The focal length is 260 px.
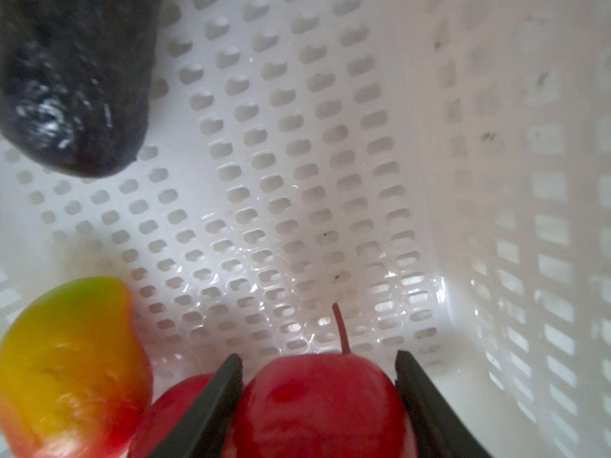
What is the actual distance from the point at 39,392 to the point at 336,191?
133 millimetres

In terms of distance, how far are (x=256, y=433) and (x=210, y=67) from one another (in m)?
0.12

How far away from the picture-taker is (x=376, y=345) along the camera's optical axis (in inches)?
5.07

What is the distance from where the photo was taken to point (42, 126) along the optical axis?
0.08 m

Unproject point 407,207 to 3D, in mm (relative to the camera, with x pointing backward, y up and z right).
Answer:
(-106, 9, 43)

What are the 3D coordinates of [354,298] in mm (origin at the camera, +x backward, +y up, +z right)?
(-123, -31, 24)

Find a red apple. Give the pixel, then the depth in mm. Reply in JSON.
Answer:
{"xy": [319, 400], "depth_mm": 72}

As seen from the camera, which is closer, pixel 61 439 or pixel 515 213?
pixel 515 213

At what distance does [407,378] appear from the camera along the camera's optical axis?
0.07 meters

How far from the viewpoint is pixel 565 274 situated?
60mm

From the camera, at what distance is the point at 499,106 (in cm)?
6.3

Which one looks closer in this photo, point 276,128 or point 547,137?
point 547,137

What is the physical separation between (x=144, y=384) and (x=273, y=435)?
0.304 ft

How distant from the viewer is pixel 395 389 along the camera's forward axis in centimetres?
7.8

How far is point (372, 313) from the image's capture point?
0.12 m

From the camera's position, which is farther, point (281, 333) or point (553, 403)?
point (281, 333)

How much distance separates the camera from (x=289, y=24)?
0.09 meters

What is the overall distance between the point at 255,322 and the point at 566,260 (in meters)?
0.12
